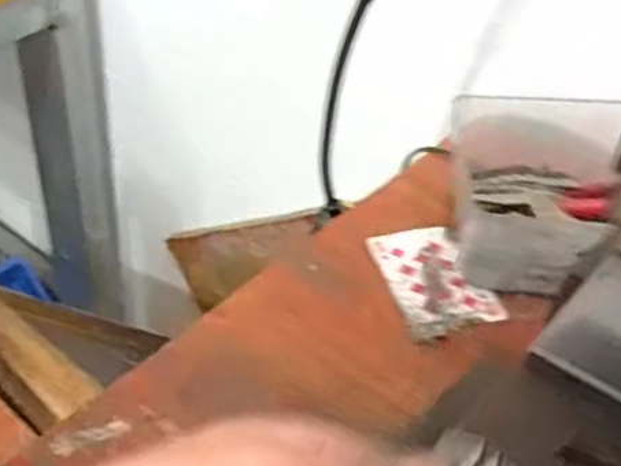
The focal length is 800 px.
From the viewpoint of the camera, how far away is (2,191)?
150.4cm

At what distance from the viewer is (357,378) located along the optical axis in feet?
1.52

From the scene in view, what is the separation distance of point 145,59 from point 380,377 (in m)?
0.69

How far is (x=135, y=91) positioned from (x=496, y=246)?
2.243ft

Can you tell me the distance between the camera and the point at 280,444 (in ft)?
0.73

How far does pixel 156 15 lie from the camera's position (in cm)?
99.8

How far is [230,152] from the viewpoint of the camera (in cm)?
112.7

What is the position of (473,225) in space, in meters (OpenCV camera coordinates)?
(0.092, -0.003, 0.501)

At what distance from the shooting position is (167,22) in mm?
1008

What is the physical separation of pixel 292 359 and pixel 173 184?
71.9 cm

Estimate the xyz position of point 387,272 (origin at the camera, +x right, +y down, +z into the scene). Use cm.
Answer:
(4.5, 2.5, 52.1)

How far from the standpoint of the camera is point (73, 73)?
985mm

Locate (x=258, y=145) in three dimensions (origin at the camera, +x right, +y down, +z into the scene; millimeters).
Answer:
(-77, -119, 1120)

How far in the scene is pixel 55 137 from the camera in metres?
1.05

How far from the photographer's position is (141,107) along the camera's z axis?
1071 millimetres

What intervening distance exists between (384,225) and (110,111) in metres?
0.62

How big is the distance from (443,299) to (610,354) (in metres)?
0.18
